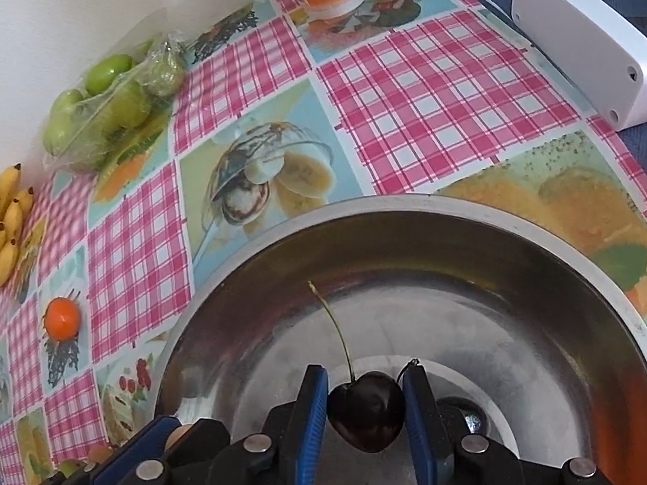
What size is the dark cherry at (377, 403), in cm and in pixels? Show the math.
Actual size ≈ 2.7 cm
Endpoints: (339, 434), (399, 386)
Size in pixels = √((399 - 339)² + (434 - 386)²) = 77 px
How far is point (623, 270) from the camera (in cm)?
12.9
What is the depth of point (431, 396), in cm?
10.0
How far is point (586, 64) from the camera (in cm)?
13.9
